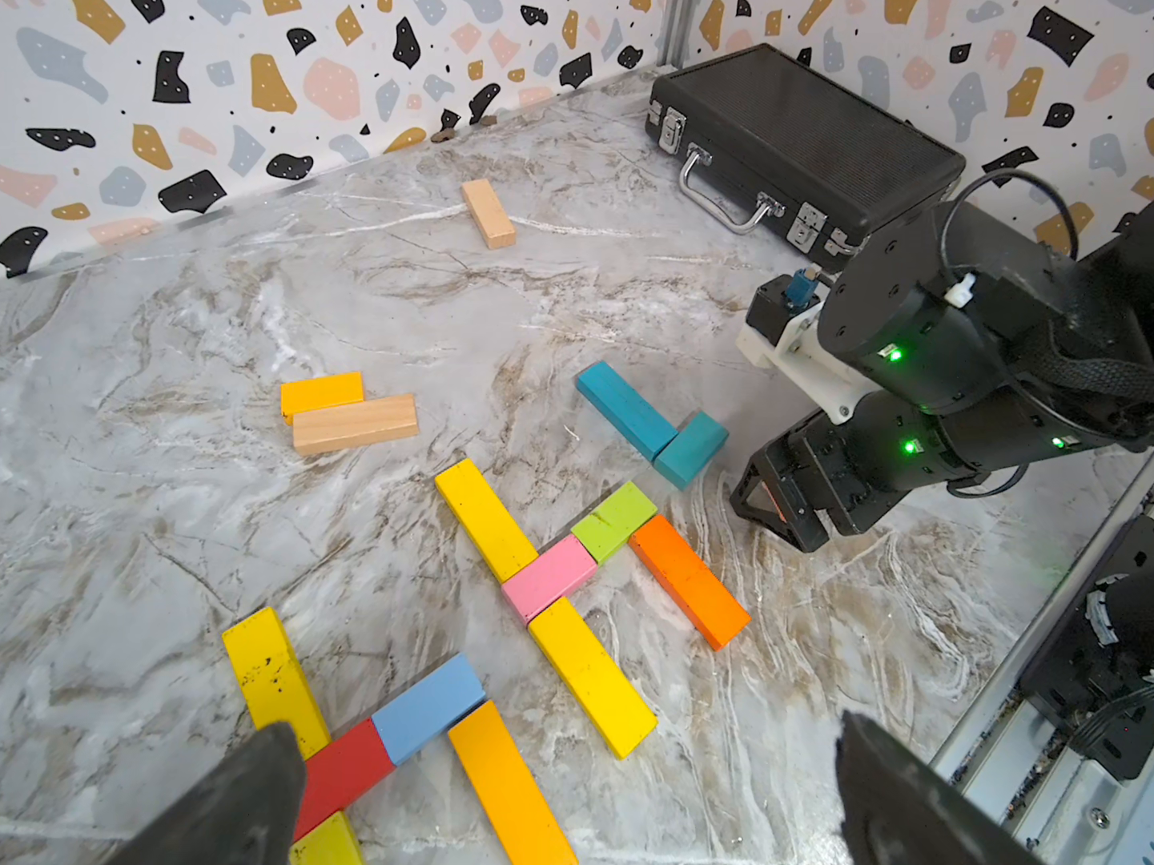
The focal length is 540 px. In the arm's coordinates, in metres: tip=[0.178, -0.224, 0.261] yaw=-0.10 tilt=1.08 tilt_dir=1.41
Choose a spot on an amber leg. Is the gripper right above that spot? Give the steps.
Amber leg: pixel (509, 797)
Going straight down, the gripper lands at: (523, 810)
Error right in the image ≈ -0.008 m
Error up in the image ≈ 0.005 m
Image right, in the arm's axes = (cos(yaw), sin(yaw)) = (cos(-0.10), sin(-0.10)) = (0.995, -0.100)
Image up, in the arm's axes = (-sin(yaw), cos(yaw)) = (0.100, 0.995)
Move = error right × image right + error up × image up = -0.008 × (0.995, -0.100) + 0.005 × (0.100, 0.995) = (-0.007, 0.006) m
Goal = tip + move = (0.178, -0.224) + (-0.007, 0.006) = (0.171, -0.218) m
Distance to move = √((-0.007)² + 0.006²) = 0.009 m
Lined up (within 0.02 m)? 0.009 < 0.02, so yes
